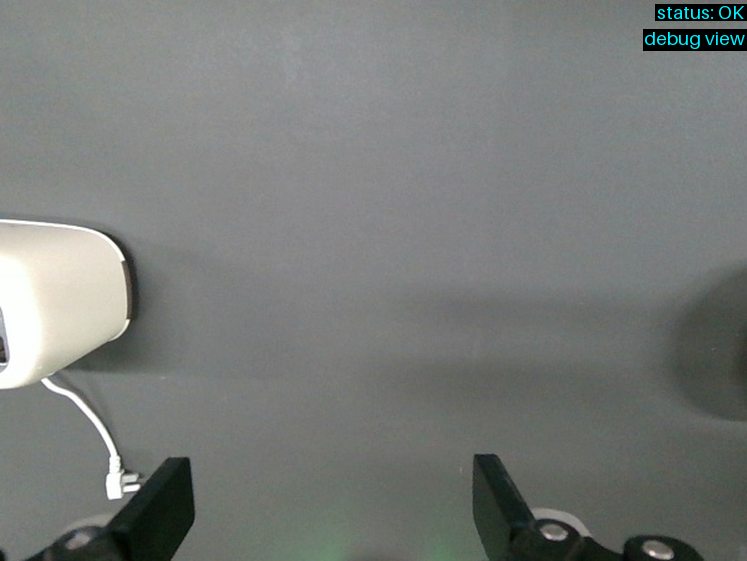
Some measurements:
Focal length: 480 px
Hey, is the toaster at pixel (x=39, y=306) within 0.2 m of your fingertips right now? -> No.
